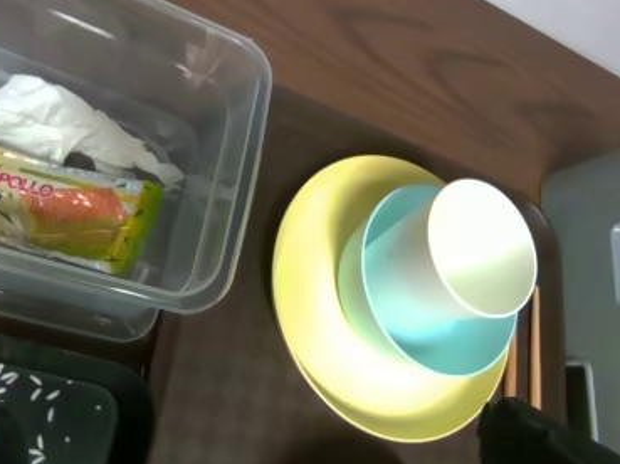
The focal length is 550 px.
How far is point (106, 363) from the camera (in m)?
0.280
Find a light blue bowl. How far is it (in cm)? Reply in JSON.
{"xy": [405, 311], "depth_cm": 31.6}
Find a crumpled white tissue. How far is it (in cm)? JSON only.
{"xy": [69, 121], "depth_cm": 28.2}
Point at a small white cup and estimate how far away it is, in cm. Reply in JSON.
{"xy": [481, 247], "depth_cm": 30.4}
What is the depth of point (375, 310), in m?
0.332
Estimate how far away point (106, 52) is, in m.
0.285
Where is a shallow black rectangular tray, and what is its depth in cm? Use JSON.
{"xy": [91, 426], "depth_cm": 27.5}
